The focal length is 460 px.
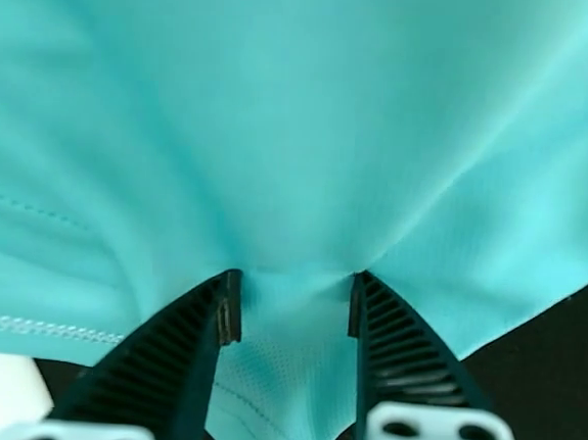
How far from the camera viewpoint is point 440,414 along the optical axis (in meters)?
0.080

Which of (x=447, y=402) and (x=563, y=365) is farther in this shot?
(x=563, y=365)

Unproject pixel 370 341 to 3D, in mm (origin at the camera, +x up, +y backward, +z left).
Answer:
(-26, -99, -16)

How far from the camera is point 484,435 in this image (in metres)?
0.078

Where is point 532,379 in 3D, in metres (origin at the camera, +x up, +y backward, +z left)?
(-0.051, -0.153, -0.077)

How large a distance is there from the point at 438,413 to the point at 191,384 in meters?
0.047

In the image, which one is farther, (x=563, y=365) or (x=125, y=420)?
(x=563, y=365)

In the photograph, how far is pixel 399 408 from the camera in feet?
0.265

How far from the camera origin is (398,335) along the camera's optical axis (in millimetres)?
100

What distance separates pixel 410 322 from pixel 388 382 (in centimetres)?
1.8

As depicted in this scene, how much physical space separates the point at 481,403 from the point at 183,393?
5.4 cm

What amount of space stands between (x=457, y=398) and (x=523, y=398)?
95mm

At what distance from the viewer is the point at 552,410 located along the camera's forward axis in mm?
168

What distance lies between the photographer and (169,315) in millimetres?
105

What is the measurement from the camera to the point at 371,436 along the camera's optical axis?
0.075 meters

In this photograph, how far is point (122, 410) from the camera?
0.267 feet
